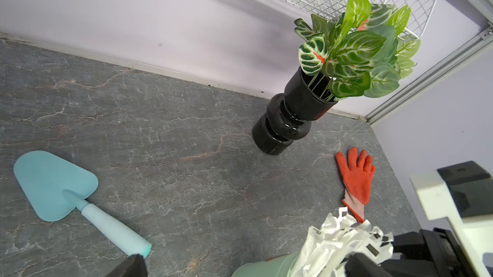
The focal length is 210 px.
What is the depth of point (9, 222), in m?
0.254
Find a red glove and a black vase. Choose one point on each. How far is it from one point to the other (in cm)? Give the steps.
Red glove: at (358, 174), depth ≈ 57.8 cm
Black vase: at (296, 107), depth ≈ 37.3 cm
Offset across the image ≈ 26.3 cm
Depth offset = 57.8 − 37.3 = 20.5 cm
Straight-line distance = √(offset across the image² + depth offset²) = √(26.3² + 20.5²) = 33.3 cm
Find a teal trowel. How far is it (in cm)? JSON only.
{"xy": [57, 184], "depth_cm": 27.8}
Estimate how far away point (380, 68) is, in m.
0.320
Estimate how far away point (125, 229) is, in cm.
27.8
